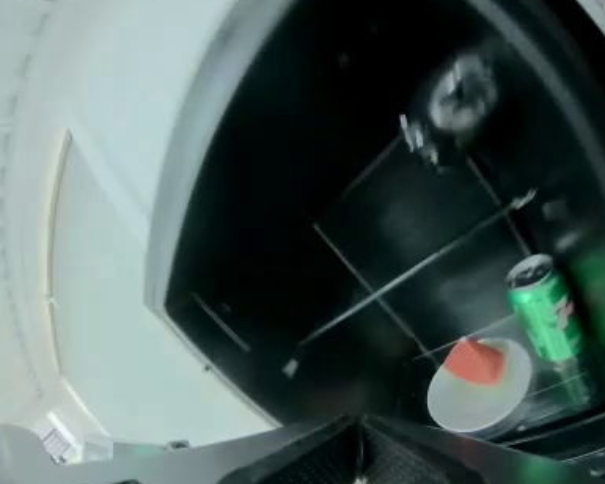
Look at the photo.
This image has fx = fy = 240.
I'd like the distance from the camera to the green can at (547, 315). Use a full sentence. From the lens, the green can at (547, 315) is about 150 millimetres away.
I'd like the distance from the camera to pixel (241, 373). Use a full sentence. From the lens, pixel (241, 373) is about 248 millimetres away.
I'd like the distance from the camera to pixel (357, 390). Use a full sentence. From the lens, pixel (357, 390) is about 300 millimetres away.
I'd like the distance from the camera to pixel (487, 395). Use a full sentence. From the lens, pixel (487, 395) is about 196 millimetres away.
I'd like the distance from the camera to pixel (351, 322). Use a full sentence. From the lens, pixel (351, 322) is about 375 millimetres away.
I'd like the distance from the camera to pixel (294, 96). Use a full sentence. From the lens, pixel (294, 96) is about 147 millimetres away.
